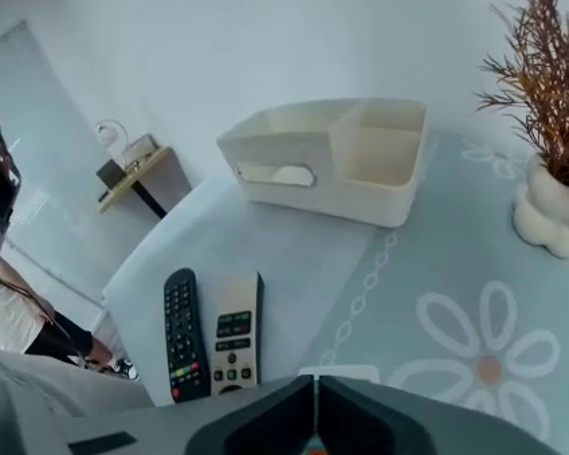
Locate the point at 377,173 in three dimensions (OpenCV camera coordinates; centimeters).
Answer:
(10.9, -6.8, 22.9)

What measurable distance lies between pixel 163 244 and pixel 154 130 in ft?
4.615

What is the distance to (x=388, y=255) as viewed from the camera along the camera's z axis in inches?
7.23

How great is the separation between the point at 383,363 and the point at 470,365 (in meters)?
0.071

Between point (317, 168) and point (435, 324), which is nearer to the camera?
point (435, 324)

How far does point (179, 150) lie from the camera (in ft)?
4.324

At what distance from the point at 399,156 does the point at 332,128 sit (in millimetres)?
83

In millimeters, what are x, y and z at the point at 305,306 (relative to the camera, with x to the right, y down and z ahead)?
(18, 73, 178)

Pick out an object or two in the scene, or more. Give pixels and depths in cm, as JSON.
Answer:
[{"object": "organizer", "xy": [338, 197], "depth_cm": 22.0}]

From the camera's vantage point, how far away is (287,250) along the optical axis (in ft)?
0.774

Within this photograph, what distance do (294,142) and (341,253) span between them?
0.402 ft

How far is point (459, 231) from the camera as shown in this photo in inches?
6.77

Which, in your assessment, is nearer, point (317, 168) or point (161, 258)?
point (317, 168)

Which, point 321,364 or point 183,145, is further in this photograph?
point 183,145

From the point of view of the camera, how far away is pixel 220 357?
149 mm

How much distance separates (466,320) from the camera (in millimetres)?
113

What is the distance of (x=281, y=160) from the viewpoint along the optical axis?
23.3cm

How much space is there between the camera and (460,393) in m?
0.079
